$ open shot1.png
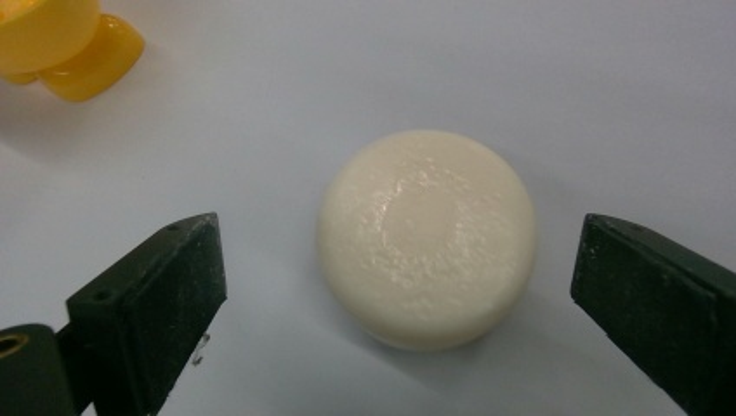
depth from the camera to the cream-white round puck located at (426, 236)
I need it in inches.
Roughly 4.0 inches.
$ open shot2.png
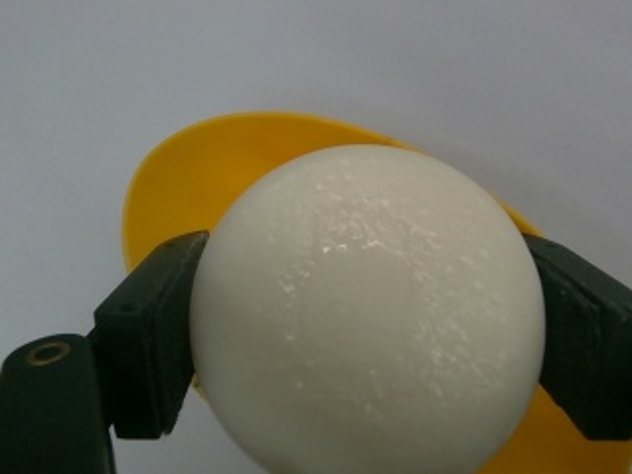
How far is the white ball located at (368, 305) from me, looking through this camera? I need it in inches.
Roughly 2.8 inches.
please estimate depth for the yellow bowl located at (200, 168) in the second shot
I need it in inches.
Roughly 4.6 inches.
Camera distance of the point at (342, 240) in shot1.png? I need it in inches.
Roughly 4.2 inches.
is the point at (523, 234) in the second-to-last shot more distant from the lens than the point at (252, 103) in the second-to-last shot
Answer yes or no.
No.
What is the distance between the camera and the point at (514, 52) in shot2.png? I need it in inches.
Roughly 6.4 inches.
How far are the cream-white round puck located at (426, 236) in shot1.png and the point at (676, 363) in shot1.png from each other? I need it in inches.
Roughly 2.2 inches.
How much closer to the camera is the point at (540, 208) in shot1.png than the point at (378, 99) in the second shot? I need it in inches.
1.3 inches.
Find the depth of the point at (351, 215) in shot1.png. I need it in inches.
Roughly 4.2 inches.
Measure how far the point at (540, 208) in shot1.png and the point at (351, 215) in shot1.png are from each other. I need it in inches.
Roughly 2.9 inches.
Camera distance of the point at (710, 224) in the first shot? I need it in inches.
Roughly 4.9 inches.
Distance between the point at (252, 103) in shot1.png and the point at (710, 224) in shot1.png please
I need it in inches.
Roughly 7.2 inches.
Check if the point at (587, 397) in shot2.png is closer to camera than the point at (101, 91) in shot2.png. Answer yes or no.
Yes.
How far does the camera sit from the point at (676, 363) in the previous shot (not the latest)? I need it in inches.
Roughly 2.5 inches.
